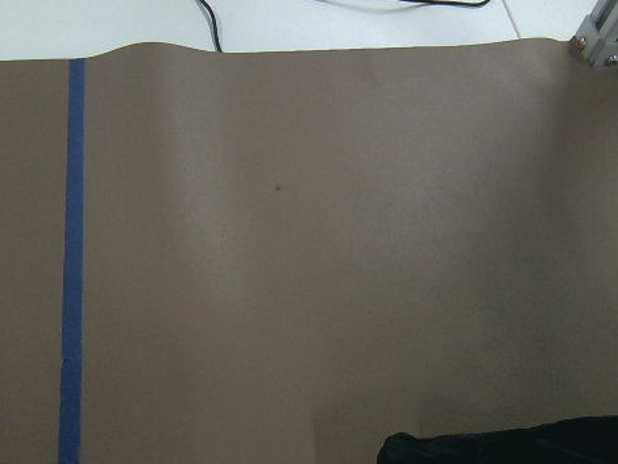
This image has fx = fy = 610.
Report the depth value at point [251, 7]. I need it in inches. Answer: 24.6 in
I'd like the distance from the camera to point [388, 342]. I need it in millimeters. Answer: 340 mm
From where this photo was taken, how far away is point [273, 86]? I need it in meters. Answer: 0.429 m
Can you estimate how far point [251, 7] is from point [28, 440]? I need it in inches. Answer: 18.4 in
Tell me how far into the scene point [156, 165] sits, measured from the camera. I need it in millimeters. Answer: 387 mm
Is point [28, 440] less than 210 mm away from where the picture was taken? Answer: No
